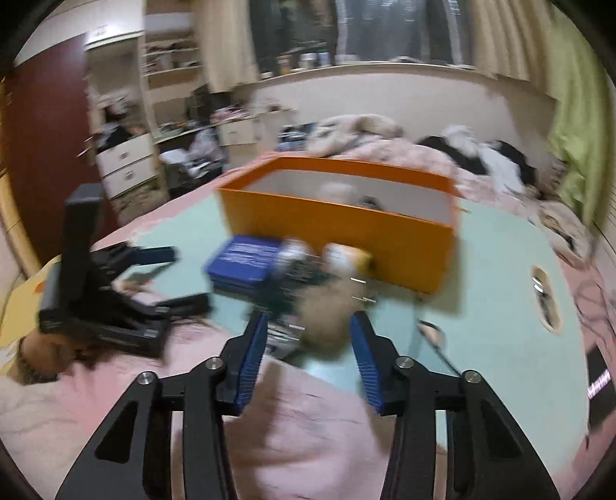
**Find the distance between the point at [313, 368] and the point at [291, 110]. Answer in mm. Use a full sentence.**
In the real scene, the point at [313, 368] and the point at [291, 110] are separated by 1746 mm, point to point.

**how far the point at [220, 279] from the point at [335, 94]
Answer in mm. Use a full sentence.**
The point at [335, 94] lies at a distance from the point at [220, 279] of about 1539 mm.

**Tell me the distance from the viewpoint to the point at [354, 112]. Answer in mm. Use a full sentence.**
Seen from the camera, the point at [354, 112] lies at a depth of 1246 mm.

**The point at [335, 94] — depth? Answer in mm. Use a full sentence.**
The distance between the lens and the point at [335, 94] is 1255 mm.

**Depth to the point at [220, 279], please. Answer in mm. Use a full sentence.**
Measured from the camera, the point at [220, 279] is 172 mm away.

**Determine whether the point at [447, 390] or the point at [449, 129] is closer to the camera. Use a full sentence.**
Between the point at [449, 129] and the point at [447, 390], the nearer to the camera turns out to be the point at [447, 390].

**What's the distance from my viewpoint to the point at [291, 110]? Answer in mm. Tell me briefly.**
The camera depth at the point at [291, 110] is 1461 mm.

